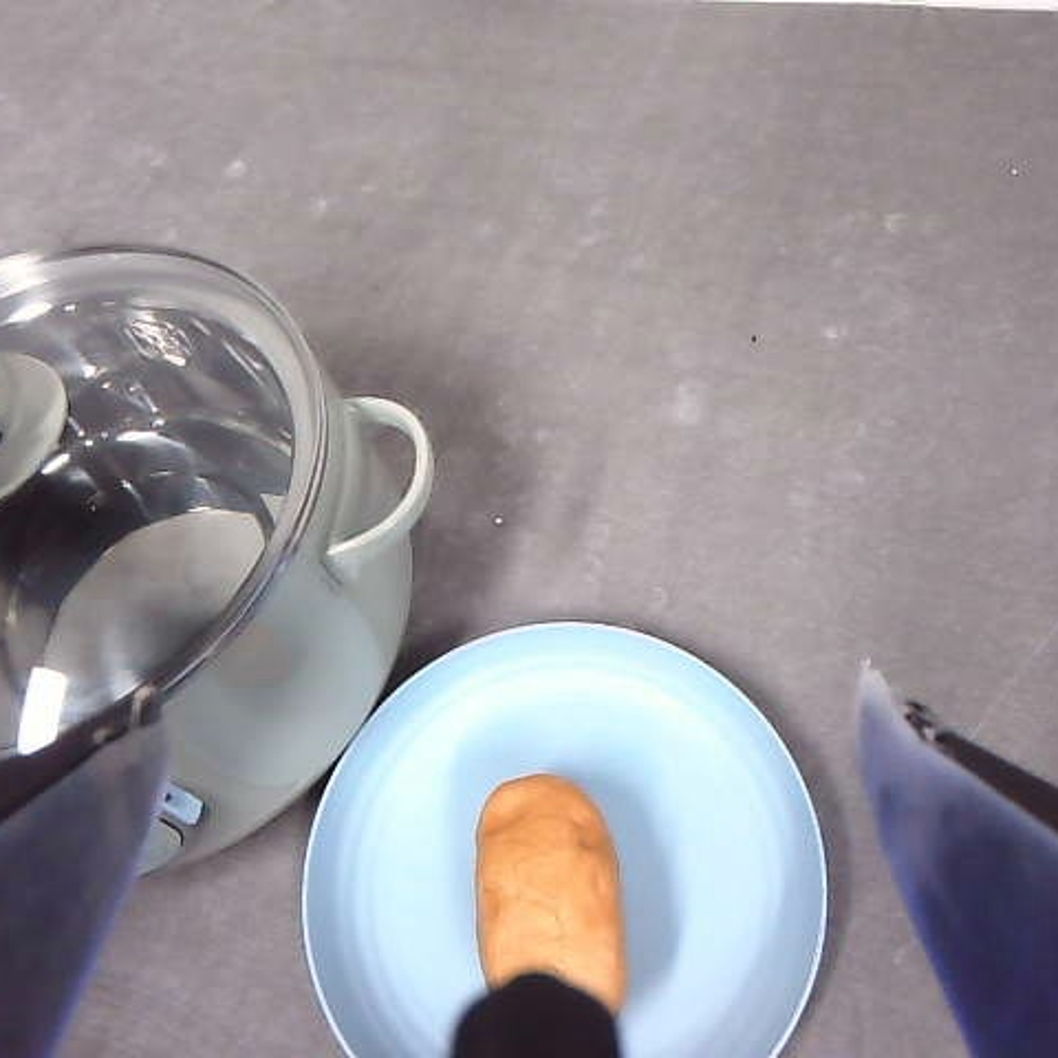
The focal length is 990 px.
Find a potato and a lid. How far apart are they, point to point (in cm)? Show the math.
Potato: at (547, 880), depth ≈ 34.4 cm
Lid: at (87, 532), depth ≈ 49.2 cm
Offset across the image ≈ 25.3 cm
Depth offset = 49.2 - 34.4 = 14.8 cm
Distance = √(offset across the image² + depth offset²) = √(25.3² + 14.8²) = 29.3 cm
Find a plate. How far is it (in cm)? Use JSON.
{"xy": [679, 752], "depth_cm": 41.5}
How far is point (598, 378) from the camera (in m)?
0.531
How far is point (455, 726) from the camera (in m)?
0.434
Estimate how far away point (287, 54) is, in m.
0.733
